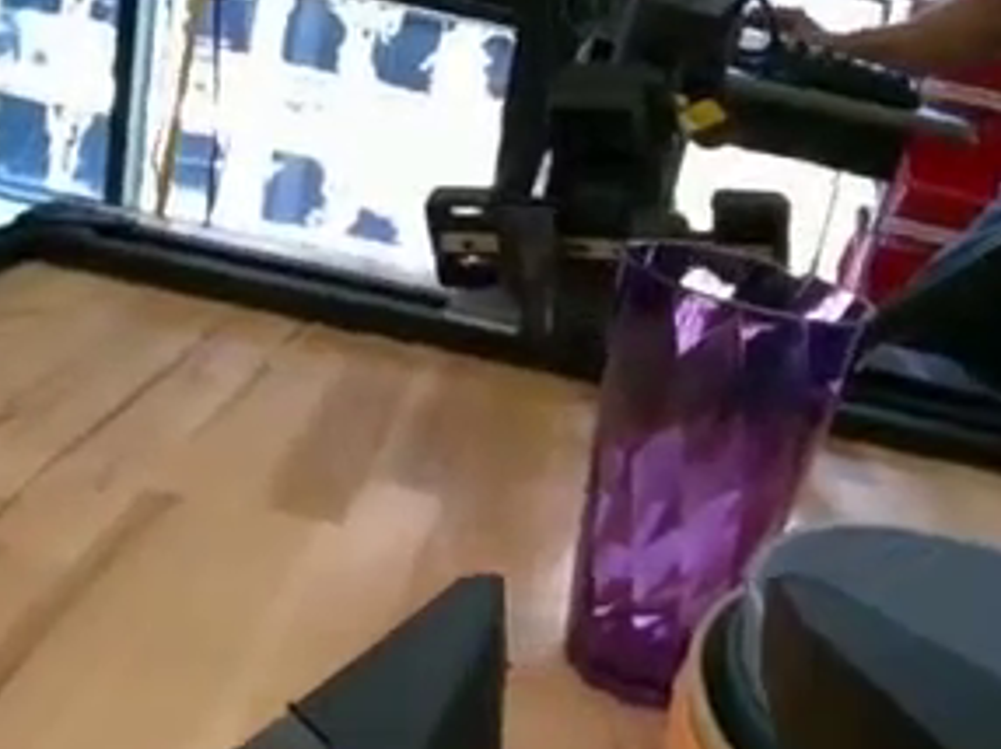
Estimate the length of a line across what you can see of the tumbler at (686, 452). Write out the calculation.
Actual size ≈ 17.5 cm
Edges: (602, 687), (756, 259)
Apparent size = √((756 - 602)² + (687 - 259)²) = 455 px
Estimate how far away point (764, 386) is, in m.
0.375
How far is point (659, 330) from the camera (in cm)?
37.9
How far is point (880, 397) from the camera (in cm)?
80.9
